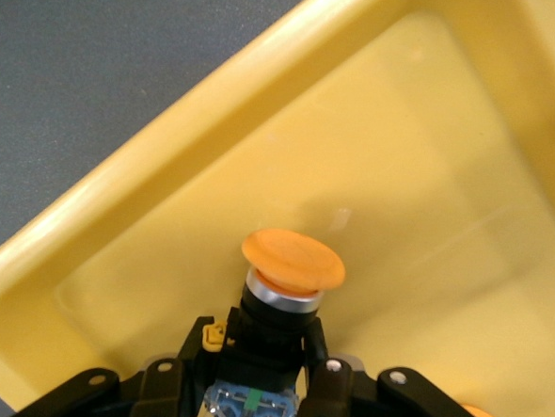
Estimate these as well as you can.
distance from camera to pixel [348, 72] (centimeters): 15.3
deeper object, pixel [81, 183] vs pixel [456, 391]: pixel [456, 391]
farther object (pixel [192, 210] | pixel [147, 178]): pixel [192, 210]
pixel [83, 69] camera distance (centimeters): 15.3
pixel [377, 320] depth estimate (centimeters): 18.0
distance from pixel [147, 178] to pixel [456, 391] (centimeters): 18.8
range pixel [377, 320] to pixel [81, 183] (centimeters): 14.6
